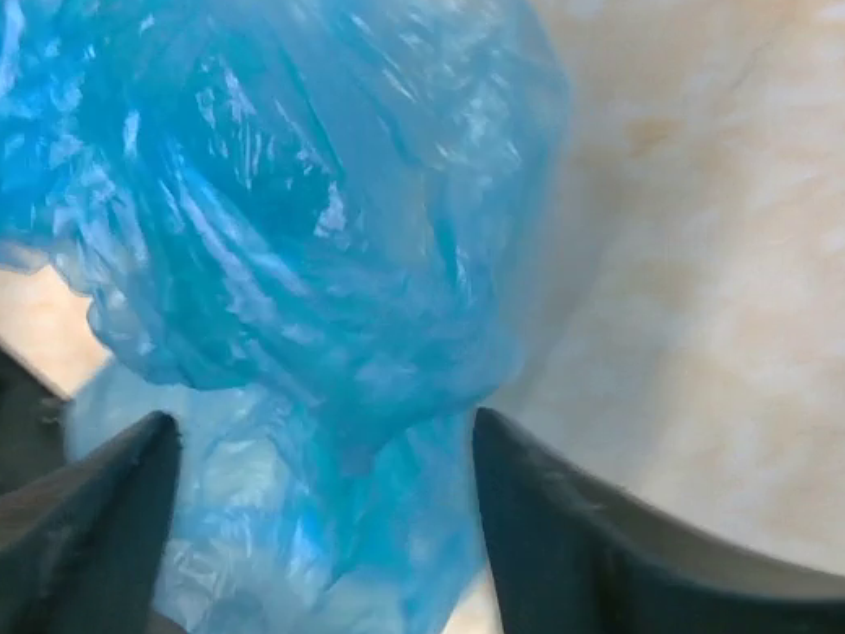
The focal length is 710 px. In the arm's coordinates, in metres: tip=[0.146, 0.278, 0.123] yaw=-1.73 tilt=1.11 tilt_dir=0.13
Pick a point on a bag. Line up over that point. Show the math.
Bag: at (257, 226)
Spot straight below the gripper: (487, 434)
Offset right in the image ≈ -0.003 m
Offset up in the image ≈ 0.038 m
Image right, in the arm's axes = (cos(yaw), sin(yaw)) = (cos(-1.73), sin(-1.73)) = (-0.159, -0.987)
Image up, in the arm's axes = (-sin(yaw), cos(yaw)) = (0.987, -0.159)
Move = offset right * image right + offset up * image up = -0.003 * (-0.159, -0.987) + 0.038 * (0.987, -0.159) = (0.038, -0.003) m
New position = tip + move = (0.146, 0.278) + (0.038, -0.003) = (0.184, 0.275) m
Length of the move = sqrt(0.038^2 + (-0.003)^2) = 0.038 m
Lined up already (within 0.02 m)? 0.038 >= 0.02, so no
